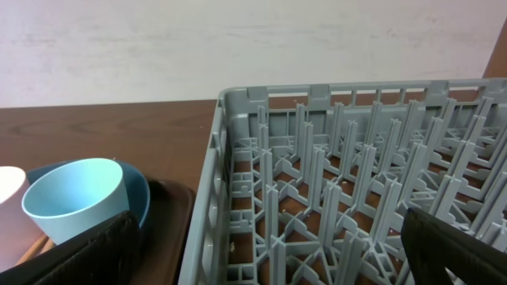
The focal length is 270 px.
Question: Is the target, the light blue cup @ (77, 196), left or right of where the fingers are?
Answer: To bring the tool in line with the light blue cup @ (77, 196), nudge it left.

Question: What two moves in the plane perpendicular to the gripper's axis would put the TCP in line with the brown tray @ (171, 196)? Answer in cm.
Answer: The in-plane displacement from the gripper axis to the brown tray @ (171, 196) amounts to 12.0cm to the left and 14.5cm down.

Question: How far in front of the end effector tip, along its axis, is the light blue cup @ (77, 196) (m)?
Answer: Counting only the direction the gripper points, the light blue cup @ (77, 196) is ahead of the jaw tips by 0.145m.

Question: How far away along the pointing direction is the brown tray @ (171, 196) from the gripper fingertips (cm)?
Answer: Only counting the approach direction, the brown tray @ (171, 196) is forward of the fingertip plane by 20.8cm.

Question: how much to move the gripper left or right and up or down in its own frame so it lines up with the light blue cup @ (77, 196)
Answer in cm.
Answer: Aligning the claw with the light blue cup @ (77, 196) in the gripper frame takes 18.9cm to the left and 9.8cm down.

